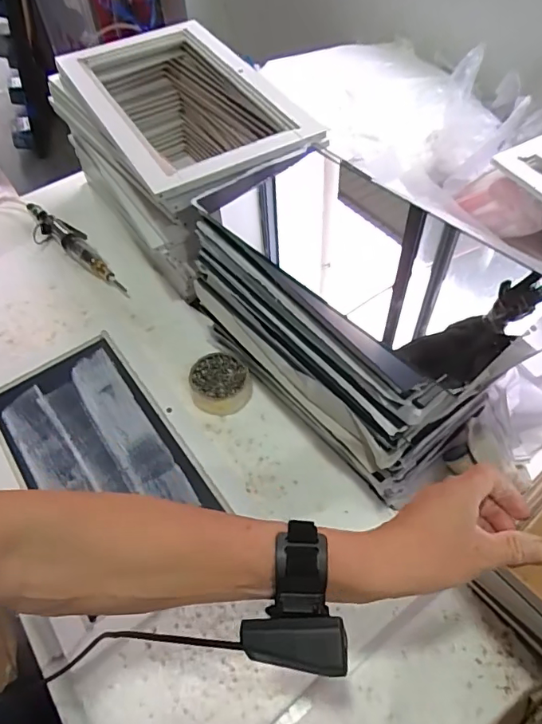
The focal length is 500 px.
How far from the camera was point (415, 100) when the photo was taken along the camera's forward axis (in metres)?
1.078

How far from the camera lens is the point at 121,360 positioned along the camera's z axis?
775mm

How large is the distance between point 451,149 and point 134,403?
0.700 meters

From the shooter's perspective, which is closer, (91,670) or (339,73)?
(91,670)

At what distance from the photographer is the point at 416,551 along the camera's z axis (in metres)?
0.352

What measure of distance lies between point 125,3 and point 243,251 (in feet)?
5.137

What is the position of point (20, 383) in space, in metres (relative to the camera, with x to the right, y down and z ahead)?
(-0.375, 0.033, 0.744)

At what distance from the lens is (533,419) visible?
0.669 meters

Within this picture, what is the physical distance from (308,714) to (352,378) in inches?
13.60

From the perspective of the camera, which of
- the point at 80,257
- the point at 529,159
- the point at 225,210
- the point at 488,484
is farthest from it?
the point at 80,257

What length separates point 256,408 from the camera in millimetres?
713

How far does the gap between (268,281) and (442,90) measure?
80.0cm

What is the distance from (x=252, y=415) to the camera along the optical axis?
706mm

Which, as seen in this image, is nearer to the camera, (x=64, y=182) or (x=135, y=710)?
(x=135, y=710)

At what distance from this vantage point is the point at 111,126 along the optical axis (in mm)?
762

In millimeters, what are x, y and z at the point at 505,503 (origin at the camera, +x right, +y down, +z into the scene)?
(192, 116, 406)

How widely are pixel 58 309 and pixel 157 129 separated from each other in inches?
18.71

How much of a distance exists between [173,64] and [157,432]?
72.3cm

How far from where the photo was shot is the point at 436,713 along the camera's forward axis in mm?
495

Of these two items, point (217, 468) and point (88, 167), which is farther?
point (88, 167)

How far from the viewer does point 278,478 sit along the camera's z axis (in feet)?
2.109

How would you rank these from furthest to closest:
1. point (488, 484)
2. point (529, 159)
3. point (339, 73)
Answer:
point (339, 73) → point (529, 159) → point (488, 484)

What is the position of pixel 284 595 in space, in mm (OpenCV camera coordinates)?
(9, 161, 342)
